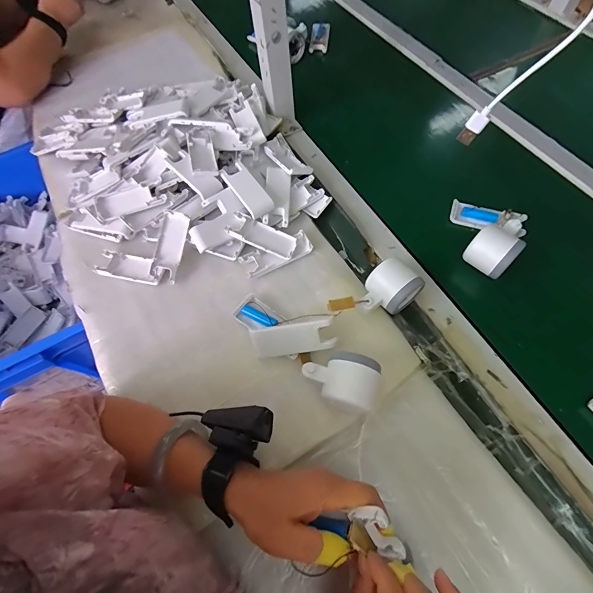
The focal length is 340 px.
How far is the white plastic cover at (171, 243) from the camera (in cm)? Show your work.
Opposite edges: (184, 214), (168, 281)
Physical span ≈ 9.9 cm
Apparent span = √((184 − 168)² + (281 − 214)²) = 69 px
Distance = focal length × physical span ÷ apparent span = 340 × 9.9 ÷ 69 = 48.8 cm
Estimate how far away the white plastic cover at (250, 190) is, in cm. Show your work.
Opposite edges: (229, 167), (266, 214)
Physical span ≈ 9.0 cm
Apparent span = √((266 − 229)² + (214 − 167)²) = 60 px
Distance = focal length × physical span ÷ apparent span = 340 × 9.0 ÷ 60 = 51.0 cm
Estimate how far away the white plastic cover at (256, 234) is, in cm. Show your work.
Opposite edges: (225, 227), (292, 256)
Physical span ≈ 10.6 cm
Apparent span = √((292 − 225)² + (256 − 227)²) = 73 px
Distance = focal length × physical span ÷ apparent span = 340 × 10.6 ÷ 73 = 49.4 cm
